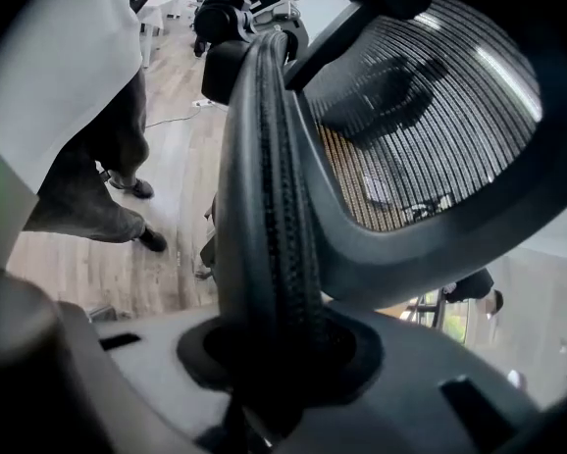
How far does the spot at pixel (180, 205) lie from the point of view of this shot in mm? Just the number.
878
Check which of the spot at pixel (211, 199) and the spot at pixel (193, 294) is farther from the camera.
spot at pixel (211, 199)
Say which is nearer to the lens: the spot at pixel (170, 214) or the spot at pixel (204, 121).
spot at pixel (170, 214)
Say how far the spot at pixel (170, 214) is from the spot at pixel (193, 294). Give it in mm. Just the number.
537
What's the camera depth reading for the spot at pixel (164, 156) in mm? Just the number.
860
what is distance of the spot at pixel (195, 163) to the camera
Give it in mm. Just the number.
990
